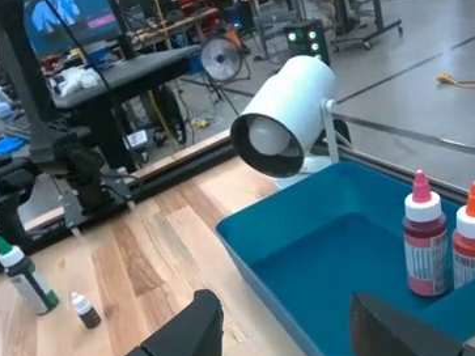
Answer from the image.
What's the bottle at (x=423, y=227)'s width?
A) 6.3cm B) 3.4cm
B
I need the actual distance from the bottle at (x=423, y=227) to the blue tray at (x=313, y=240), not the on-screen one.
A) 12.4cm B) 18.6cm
B
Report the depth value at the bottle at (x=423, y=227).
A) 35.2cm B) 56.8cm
A
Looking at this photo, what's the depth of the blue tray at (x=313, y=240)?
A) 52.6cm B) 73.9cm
A
